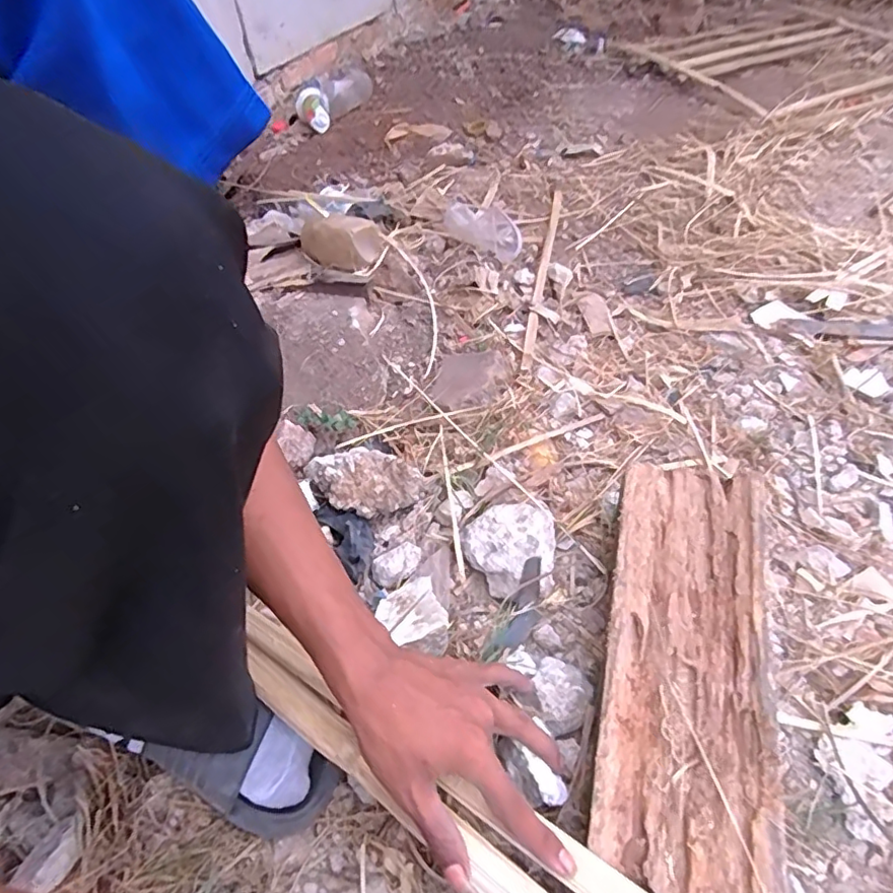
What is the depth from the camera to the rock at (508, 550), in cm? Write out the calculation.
Edges: (504, 503), (504, 599)
True size parallel to the image plane ~ 8.5 cm
Apparent size = 599 - 503 = 96 px
Focal length ~ 580 px
Distance from the camera = focal length * true size / apparent size = 580 * 8.5 / 96 = 51.4 cm
